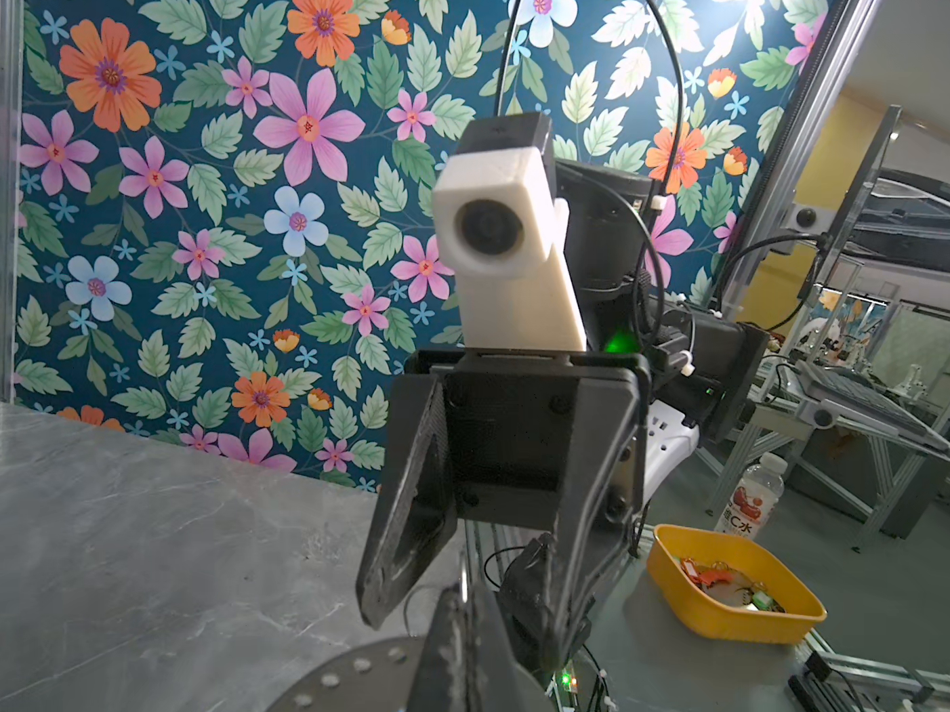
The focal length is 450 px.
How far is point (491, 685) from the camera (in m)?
0.067
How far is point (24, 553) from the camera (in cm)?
44.9
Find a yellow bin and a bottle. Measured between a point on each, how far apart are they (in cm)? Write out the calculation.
Yellow bin: pixel (715, 620), depth ≈ 62.1 cm
Bottle: pixel (760, 488), depth ≈ 82.5 cm
Gap in the image plane ≈ 22.4 cm
Depth gap = 82.5 - 62.1 = 20.4 cm
Total distance = sqrt(gap in the image plane^2 + depth gap^2) = sqrt(22.4^2 + 20.4^2) = 30.3 cm
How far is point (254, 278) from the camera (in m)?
0.667
